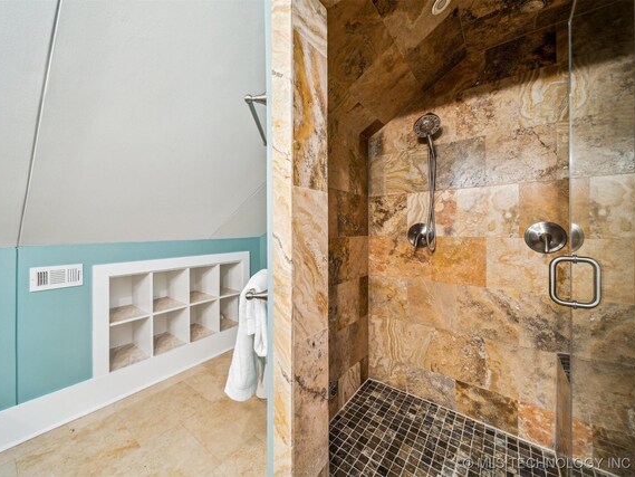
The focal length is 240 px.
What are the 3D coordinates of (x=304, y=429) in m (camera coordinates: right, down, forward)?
(-0.04, 0.54, 0.67)

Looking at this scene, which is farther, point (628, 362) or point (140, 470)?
point (140, 470)

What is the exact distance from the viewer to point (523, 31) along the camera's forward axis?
1044mm

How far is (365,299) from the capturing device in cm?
141

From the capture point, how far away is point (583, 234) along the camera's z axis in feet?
2.80

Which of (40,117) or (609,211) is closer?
(609,211)

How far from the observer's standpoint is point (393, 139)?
1339mm

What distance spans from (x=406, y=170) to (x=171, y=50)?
119 cm

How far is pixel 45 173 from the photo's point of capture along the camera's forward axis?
3.28 feet

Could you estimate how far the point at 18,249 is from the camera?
1.14 metres

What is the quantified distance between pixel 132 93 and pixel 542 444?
2271 millimetres

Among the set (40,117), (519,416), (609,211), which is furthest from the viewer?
(519,416)

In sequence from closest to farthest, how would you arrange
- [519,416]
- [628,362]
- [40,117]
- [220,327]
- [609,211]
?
[628,362] < [609,211] < [40,117] < [519,416] < [220,327]

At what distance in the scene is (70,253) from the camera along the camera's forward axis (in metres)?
1.30

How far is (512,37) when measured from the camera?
1066mm

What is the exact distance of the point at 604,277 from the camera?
75cm

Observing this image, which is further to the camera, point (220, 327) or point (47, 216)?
point (220, 327)

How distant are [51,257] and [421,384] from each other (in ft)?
6.98

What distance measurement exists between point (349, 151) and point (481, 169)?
63 centimetres

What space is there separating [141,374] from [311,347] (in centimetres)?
153

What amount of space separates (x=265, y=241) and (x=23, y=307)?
1.62 meters

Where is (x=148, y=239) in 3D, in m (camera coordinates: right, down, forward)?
(-1.18, 0.01, 1.60)

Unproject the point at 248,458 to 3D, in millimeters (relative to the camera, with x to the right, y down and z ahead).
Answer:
(-312, 984, 1045)
